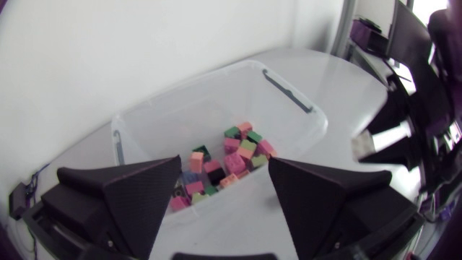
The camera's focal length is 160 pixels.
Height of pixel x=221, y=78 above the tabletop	16.4 centimetres
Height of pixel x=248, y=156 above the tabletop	3.5 centimetres
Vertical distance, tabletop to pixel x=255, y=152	2.1 centimetres
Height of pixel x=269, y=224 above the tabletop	0.0 centimetres
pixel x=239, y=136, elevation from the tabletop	2.6 centimetres
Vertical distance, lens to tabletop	33.2 centimetres
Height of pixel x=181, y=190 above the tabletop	2.9 centimetres
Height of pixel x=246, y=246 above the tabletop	0.0 centimetres
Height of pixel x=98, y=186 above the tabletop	29.1 centimetres
